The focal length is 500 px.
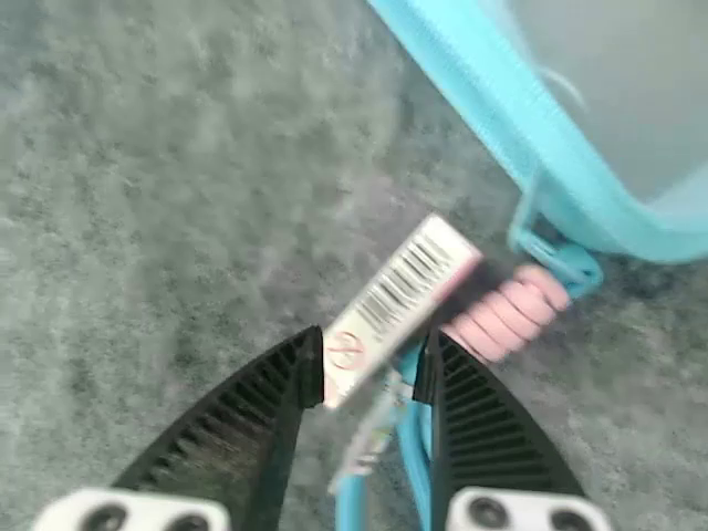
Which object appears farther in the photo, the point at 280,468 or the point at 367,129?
the point at 367,129

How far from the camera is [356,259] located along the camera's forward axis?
0.512 feet

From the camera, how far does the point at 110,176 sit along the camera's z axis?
171 mm

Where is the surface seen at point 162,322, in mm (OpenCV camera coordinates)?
(-64, 21, 173)

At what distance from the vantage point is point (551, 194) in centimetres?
13.8

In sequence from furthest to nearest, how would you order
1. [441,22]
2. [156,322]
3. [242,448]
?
[156,322] > [441,22] > [242,448]

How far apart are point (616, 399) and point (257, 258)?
11.8cm

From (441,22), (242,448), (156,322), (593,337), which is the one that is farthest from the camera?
(156,322)

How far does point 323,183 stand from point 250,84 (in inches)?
1.53

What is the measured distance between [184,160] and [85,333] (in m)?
0.072

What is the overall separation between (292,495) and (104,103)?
146 millimetres

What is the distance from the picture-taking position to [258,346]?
0.166m

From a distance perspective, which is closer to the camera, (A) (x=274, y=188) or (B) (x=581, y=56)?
(B) (x=581, y=56)

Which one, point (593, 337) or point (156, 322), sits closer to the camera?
point (593, 337)

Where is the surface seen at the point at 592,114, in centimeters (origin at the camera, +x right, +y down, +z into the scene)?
(6.7, -4.0, 13.9)

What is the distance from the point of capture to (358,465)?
0.512 ft

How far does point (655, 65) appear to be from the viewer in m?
0.134

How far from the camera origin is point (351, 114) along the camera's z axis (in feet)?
0.503

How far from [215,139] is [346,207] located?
4.9 cm

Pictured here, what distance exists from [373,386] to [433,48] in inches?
4.06

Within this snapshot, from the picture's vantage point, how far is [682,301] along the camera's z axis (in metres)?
0.142

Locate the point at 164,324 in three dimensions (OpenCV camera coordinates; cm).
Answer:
(-6.3, 2.2, 17.3)

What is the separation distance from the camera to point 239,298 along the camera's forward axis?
0.166 meters
